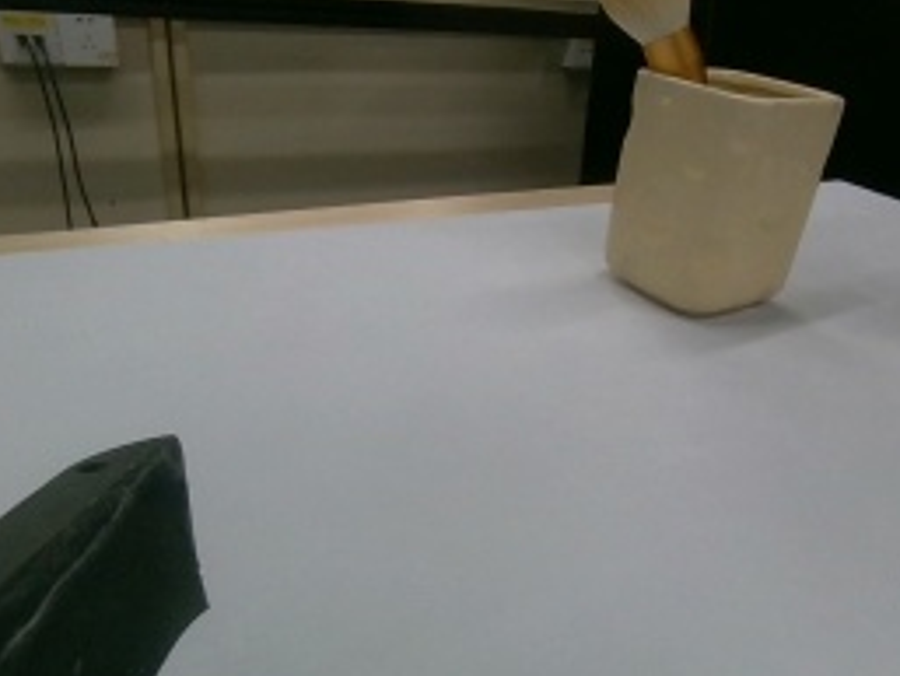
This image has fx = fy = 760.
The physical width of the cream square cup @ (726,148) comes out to 9.8 centimeters.
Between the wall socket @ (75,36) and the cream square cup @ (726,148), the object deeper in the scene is the wall socket.
